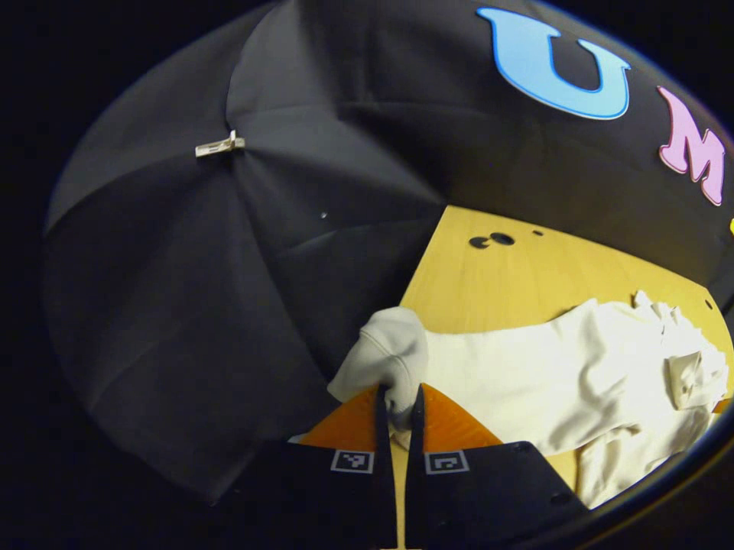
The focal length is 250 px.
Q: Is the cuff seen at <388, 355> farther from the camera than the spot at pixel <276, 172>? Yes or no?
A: No.
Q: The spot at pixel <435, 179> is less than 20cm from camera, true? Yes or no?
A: No.
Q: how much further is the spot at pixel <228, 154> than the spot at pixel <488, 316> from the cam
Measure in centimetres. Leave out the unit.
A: 4.6
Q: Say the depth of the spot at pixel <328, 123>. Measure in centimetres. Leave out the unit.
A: 40.2
